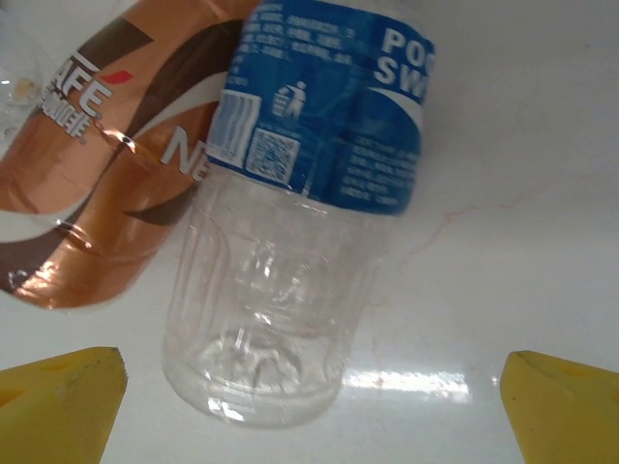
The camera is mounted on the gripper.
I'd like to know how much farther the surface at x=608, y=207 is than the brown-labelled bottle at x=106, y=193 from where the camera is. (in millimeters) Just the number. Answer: 23
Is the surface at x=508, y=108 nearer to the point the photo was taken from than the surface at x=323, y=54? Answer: No
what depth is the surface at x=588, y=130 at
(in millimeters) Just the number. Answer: 136
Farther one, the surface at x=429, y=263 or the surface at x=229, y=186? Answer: surface at x=429, y=263
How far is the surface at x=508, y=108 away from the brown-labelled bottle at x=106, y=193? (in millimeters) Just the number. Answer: 143
